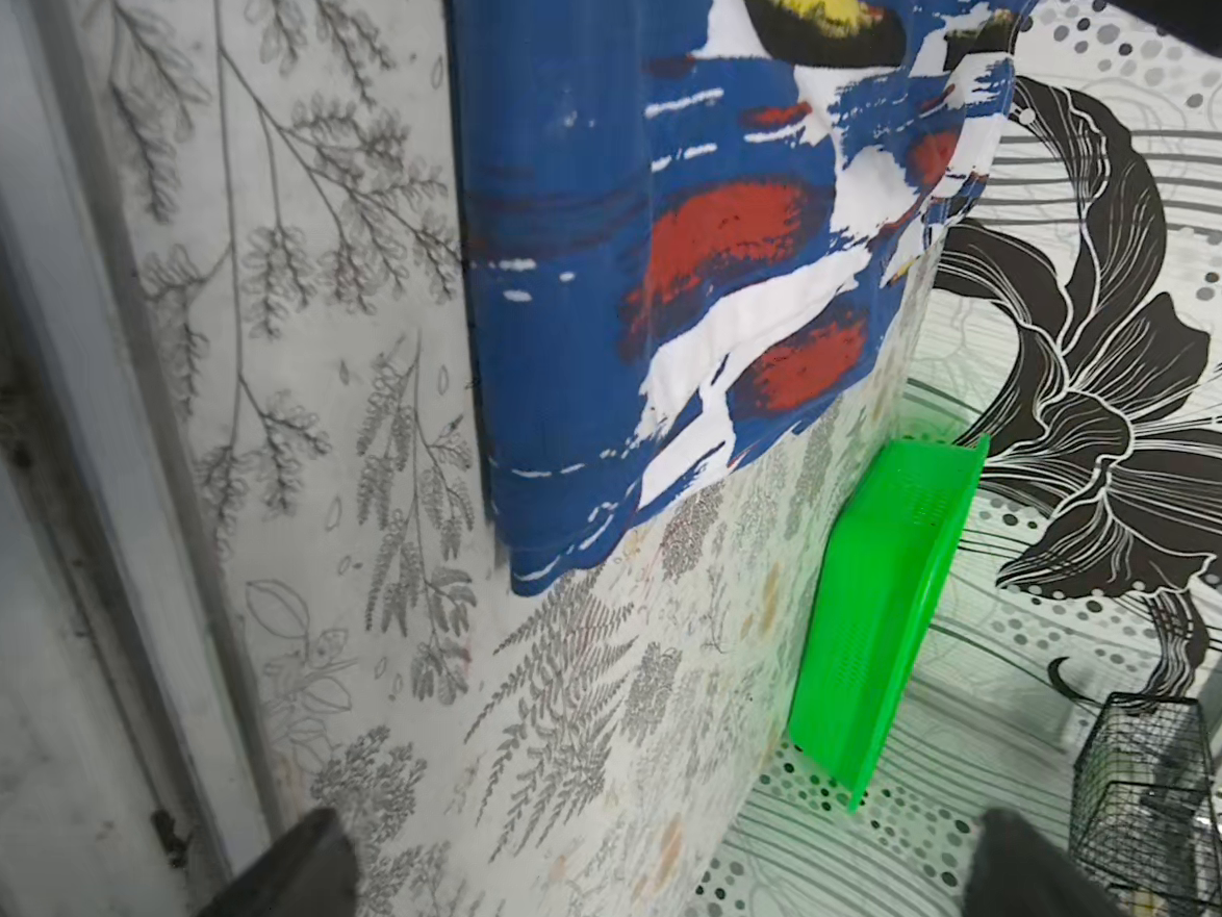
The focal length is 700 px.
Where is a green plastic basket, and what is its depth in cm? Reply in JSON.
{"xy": [895, 536], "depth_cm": 63.0}
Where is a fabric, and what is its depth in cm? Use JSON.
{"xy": [743, 16], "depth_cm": 20.5}
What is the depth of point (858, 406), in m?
0.60
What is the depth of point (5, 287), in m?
0.09
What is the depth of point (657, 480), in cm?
24.0
